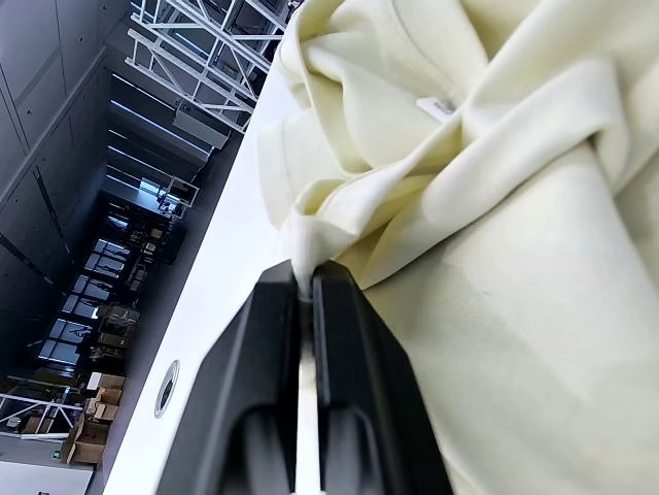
Find the T-shirt. Give the pixel, then the depth in cm. (Use "absent" if it's out of view.)
=> (463, 206), 8.4 cm
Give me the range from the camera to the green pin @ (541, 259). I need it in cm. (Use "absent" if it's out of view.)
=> absent
